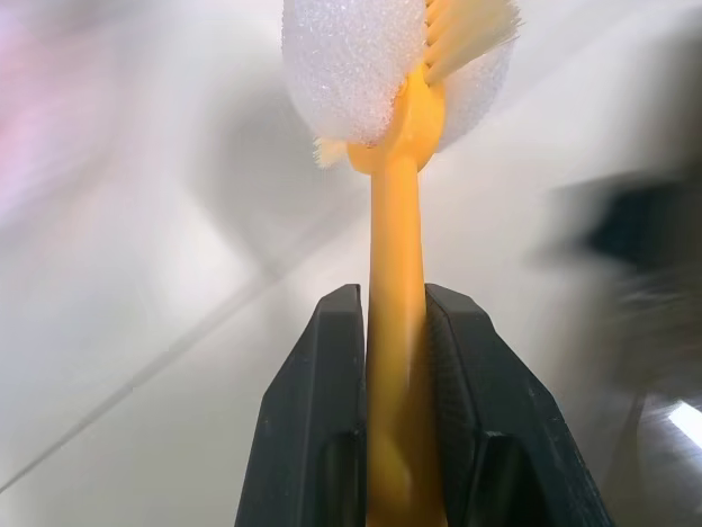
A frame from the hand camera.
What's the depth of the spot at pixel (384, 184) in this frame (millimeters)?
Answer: 106 millimeters.
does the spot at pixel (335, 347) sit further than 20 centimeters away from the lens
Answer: No.
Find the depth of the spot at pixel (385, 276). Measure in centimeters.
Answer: 9.0 centimeters.
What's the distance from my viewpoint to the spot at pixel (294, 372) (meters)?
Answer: 0.069 meters.
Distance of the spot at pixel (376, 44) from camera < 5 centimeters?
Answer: No.
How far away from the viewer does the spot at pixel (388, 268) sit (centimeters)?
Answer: 9.0 centimeters.
